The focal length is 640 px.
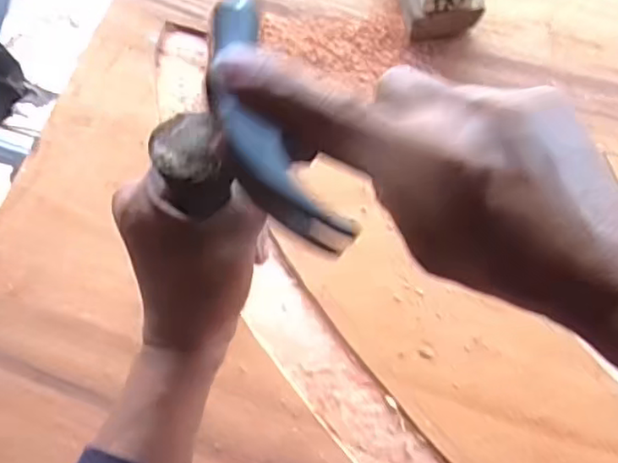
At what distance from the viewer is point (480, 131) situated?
0.785ft

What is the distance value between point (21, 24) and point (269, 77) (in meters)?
1.579

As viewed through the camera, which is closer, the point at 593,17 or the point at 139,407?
the point at 139,407

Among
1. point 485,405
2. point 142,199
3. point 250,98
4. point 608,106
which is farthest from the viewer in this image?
point 608,106

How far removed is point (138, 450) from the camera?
32.4cm

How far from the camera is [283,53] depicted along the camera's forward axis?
20.69 inches

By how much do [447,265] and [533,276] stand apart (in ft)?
0.113

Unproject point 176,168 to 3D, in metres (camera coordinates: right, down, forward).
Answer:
(-0.055, -0.026, 0.264)

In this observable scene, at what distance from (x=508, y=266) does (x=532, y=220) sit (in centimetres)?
2.1

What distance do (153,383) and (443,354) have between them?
21.5 centimetres

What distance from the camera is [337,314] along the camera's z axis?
46.5 cm

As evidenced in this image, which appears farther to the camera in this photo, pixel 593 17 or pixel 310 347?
pixel 593 17

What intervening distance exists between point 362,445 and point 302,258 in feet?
0.455

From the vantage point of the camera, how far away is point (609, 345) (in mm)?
256

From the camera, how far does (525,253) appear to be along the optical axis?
24.6cm

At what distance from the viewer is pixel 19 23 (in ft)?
5.164

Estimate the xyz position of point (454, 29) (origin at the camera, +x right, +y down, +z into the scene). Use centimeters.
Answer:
(12.0, -16.6, 52.0)

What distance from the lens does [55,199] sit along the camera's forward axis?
49.2cm

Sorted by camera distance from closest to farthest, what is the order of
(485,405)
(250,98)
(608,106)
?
(250,98)
(485,405)
(608,106)

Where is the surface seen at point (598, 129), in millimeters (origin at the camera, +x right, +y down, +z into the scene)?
(230, -81, 504)

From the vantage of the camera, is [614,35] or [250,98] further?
[614,35]

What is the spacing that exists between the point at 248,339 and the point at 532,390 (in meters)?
0.202

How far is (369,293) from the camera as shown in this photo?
0.469 m
